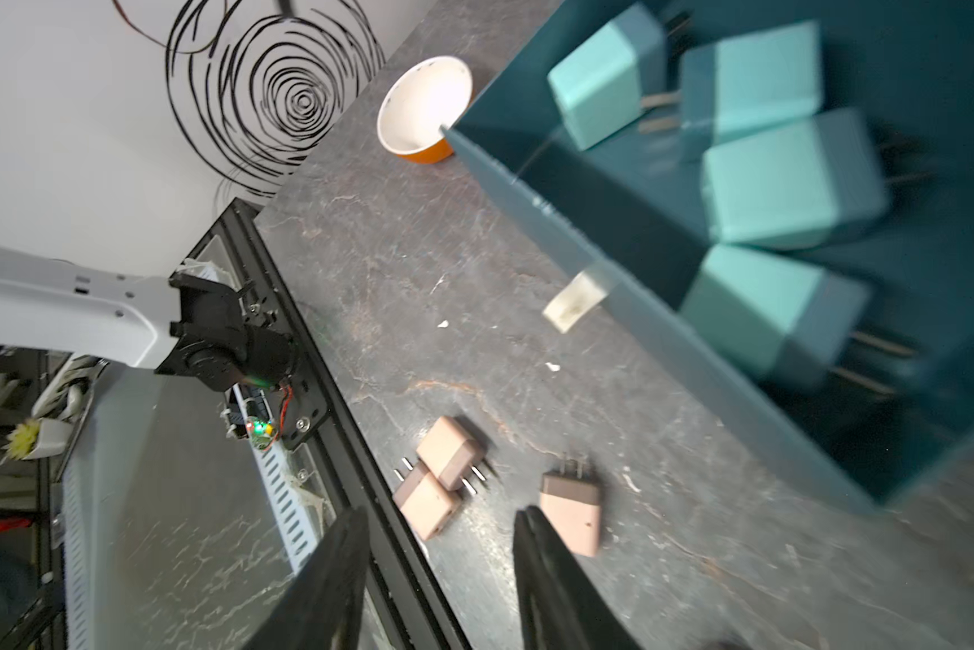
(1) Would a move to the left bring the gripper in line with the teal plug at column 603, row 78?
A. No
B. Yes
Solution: A
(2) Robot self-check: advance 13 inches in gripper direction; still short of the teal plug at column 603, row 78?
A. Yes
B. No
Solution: B
